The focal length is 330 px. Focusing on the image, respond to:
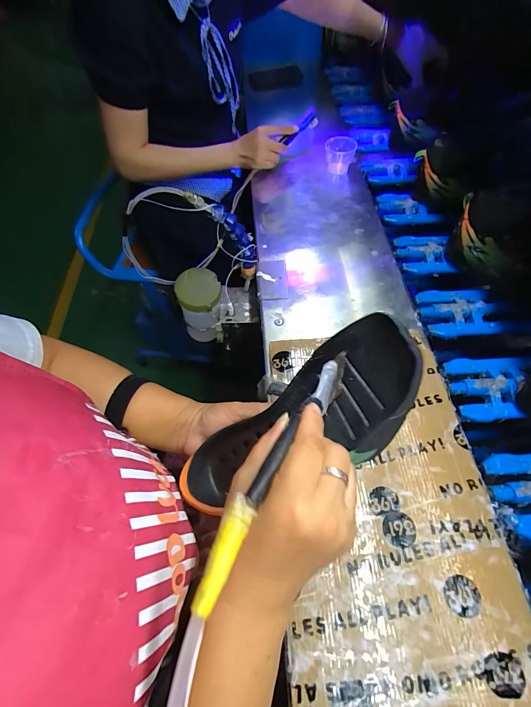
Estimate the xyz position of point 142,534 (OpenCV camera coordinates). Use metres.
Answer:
(-0.078, 0.115, 0.213)

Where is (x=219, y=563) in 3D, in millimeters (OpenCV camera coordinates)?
(-22, 100, 159)

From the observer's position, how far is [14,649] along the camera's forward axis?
0.468ft

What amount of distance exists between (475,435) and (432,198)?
1.591 ft

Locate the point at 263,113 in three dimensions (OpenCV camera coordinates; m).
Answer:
(-0.007, -0.689, 0.958)

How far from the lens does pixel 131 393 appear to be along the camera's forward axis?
0.35 m

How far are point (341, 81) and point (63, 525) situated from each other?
1.24 meters

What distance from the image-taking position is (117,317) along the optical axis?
4.896 ft

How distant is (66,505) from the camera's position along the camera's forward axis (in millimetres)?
186

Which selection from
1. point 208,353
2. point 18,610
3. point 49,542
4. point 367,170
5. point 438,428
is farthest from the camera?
point 208,353

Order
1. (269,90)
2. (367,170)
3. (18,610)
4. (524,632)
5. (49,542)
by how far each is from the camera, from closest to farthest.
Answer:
(18,610), (49,542), (524,632), (367,170), (269,90)

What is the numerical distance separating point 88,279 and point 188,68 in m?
1.10

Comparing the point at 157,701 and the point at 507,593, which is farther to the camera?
the point at 507,593

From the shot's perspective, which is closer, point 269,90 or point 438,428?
point 438,428

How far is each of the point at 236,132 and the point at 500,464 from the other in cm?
77.7

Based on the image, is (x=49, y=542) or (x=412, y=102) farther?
(x=412, y=102)

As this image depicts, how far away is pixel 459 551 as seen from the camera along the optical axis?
0.34 m

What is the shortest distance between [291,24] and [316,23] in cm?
6.2

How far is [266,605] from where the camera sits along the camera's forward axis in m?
0.19

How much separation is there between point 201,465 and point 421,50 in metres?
1.04

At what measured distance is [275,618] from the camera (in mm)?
193

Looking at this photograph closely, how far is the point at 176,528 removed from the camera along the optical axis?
241mm

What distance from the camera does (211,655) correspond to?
18.9 cm
